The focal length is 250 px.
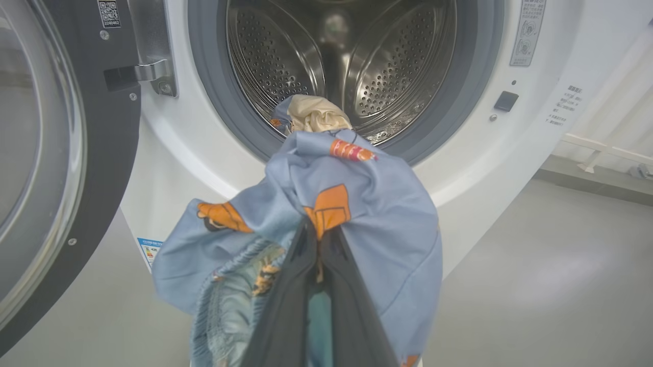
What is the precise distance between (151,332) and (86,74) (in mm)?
426

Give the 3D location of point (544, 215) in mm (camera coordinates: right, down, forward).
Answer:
(849, 142, 948)

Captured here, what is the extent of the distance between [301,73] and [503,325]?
0.710 meters

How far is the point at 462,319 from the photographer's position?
535 millimetres

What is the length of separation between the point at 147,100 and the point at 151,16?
0.285ft

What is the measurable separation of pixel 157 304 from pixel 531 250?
101.5cm

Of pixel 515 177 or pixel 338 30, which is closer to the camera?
pixel 515 177

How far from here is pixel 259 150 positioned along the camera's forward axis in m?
0.316

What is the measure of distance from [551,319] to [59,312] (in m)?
1.032

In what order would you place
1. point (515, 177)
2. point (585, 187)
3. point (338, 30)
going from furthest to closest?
1. point (585, 187)
2. point (338, 30)
3. point (515, 177)

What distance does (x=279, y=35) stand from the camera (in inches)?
18.42

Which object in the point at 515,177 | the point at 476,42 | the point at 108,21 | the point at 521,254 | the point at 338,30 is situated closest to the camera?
the point at 108,21

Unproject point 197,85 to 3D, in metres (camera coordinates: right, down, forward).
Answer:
(-0.143, -0.103, 0.267)

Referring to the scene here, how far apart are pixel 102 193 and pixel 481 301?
0.735 m

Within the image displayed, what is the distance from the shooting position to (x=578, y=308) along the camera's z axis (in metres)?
0.617

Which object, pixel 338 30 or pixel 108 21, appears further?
pixel 338 30

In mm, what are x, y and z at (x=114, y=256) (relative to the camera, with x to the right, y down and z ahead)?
(-440, 159, 491)

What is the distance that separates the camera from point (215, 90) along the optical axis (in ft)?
0.890

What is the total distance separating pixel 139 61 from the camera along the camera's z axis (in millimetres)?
217

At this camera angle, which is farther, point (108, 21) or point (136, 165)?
point (136, 165)

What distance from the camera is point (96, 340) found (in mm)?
376

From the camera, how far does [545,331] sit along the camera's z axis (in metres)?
0.546

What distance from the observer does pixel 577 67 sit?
0.244 m
